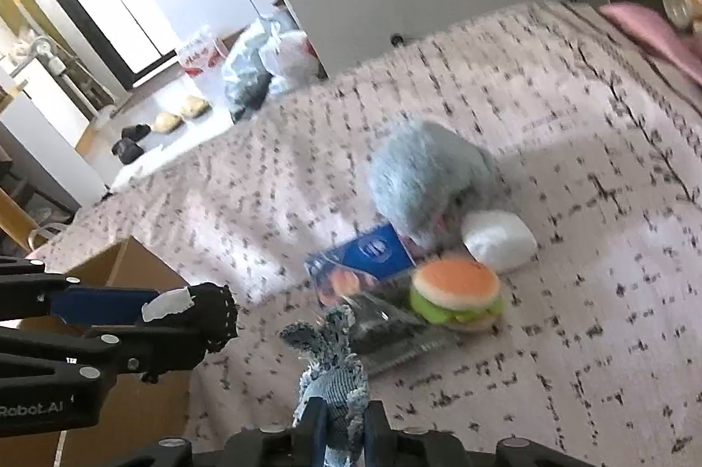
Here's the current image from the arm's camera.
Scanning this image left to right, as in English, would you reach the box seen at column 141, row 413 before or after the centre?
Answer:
before
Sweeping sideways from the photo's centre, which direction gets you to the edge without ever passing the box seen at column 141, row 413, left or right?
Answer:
right
